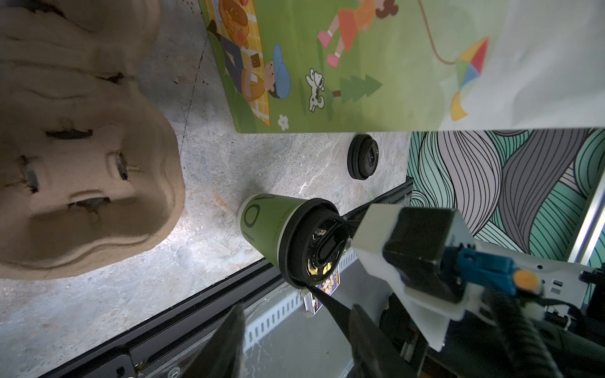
Which should a helper touch first if told to work through the objects from left to right in this photo, the green takeout coffee cup or the pulp cup carrier? The pulp cup carrier.
Does nudging the pulp cup carrier on its left side, as the camera sees it, move it closer or farther, relative to the loose black lid? Closer.
If the pulp cup carrier were put where the green takeout coffee cup is and the green takeout coffee cup where the pulp cup carrier is, would the green takeout coffee cup be moving toward the camera? Yes.
If the green takeout coffee cup and the loose black lid were towed in a line straight toward the camera, would the green takeout coffee cup be in front? Yes.
